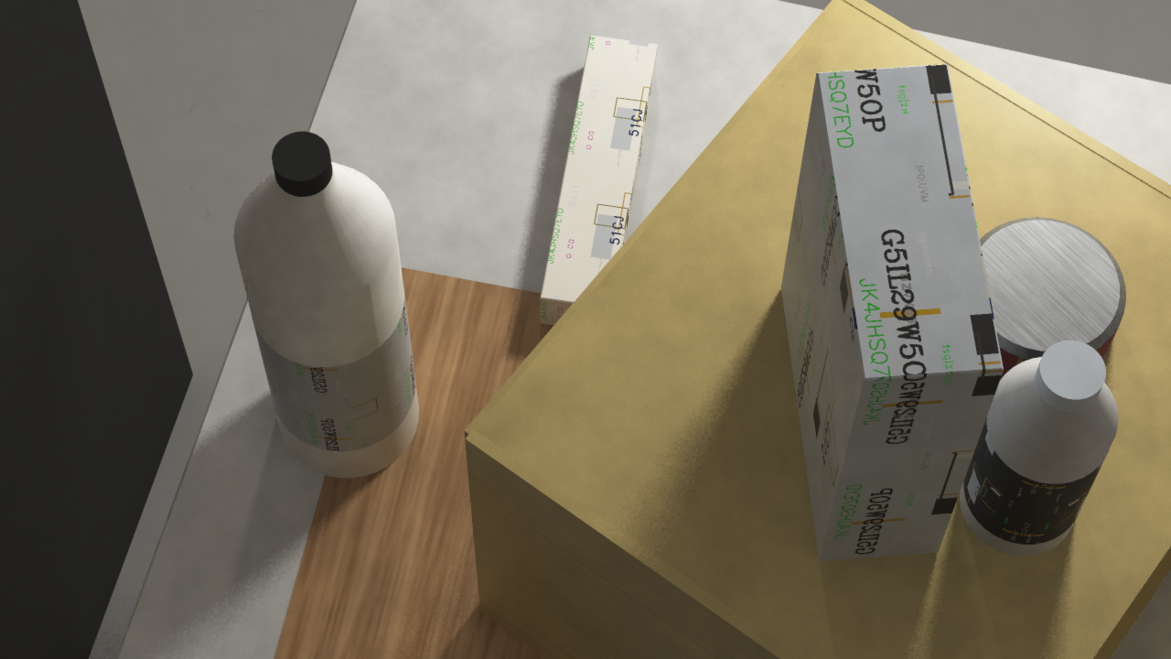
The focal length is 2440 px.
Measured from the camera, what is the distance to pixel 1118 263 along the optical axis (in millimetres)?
1303

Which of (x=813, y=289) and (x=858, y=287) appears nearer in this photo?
(x=858, y=287)

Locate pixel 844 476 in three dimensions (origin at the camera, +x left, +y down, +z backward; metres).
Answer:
(-0.120, 0.068, -1.129)

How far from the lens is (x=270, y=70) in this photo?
2.709 meters

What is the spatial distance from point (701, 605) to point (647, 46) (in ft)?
1.703

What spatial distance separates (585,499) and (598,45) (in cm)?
46.9

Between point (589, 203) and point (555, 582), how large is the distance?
0.315m

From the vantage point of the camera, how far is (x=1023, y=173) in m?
1.328

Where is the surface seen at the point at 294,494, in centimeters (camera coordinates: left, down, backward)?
(18.0, 10.2, -150.8)

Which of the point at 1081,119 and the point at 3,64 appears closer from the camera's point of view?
the point at 1081,119

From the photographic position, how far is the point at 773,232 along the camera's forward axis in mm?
1310

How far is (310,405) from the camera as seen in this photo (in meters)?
1.423

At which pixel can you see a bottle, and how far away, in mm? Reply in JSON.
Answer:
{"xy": [328, 310], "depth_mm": 1316}

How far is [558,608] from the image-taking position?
1369 millimetres

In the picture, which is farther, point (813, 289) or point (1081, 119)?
point (1081, 119)

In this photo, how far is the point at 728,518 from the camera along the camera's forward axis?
4.048 feet

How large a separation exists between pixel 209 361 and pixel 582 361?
1.329 metres

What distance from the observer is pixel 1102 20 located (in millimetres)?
2747
